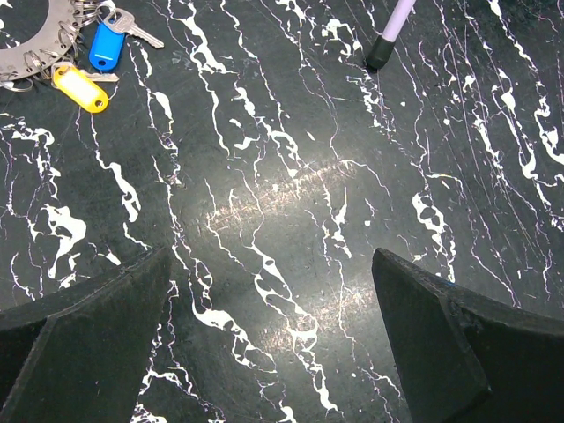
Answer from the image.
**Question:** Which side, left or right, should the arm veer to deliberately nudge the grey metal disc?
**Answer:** left

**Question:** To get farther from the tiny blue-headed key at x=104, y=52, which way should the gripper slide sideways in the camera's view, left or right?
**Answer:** right

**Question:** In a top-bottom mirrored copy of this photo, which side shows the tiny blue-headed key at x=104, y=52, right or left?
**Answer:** left

